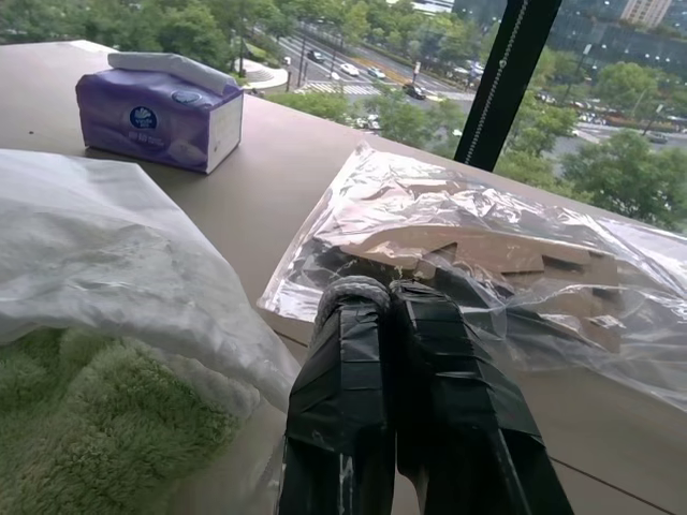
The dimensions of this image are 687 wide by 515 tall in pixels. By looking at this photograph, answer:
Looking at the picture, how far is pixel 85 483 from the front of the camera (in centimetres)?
11.5

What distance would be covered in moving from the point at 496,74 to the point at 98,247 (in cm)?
65.3

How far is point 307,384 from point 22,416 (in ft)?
0.40

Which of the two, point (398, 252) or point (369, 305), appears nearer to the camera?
point (369, 305)

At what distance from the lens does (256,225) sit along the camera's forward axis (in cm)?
32.3

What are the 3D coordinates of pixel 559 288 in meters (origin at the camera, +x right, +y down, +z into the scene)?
(0.143, 0.019, 0.272)

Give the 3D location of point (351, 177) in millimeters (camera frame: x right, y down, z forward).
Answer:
(12, -72, 377)

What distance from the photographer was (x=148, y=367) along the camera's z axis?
0.447 ft

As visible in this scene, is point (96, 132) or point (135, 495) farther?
point (96, 132)

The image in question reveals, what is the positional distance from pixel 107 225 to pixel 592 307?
0.27m

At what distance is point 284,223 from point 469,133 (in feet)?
1.56

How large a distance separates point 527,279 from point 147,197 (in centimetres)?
23.6

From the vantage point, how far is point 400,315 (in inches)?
3.13

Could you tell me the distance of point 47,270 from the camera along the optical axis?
0.13m

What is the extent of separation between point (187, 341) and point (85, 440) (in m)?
0.05

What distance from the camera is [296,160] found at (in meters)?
0.43

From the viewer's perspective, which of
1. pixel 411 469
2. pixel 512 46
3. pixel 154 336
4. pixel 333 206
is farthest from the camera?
pixel 512 46

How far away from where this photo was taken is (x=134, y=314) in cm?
11.4

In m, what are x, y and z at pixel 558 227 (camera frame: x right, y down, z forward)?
(0.171, -0.023, 0.326)

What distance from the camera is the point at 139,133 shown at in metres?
0.36

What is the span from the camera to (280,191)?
14.65 inches

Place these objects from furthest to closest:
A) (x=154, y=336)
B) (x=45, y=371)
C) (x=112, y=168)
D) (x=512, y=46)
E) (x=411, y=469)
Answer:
(x=512, y=46) → (x=112, y=168) → (x=45, y=371) → (x=154, y=336) → (x=411, y=469)

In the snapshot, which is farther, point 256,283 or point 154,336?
point 256,283
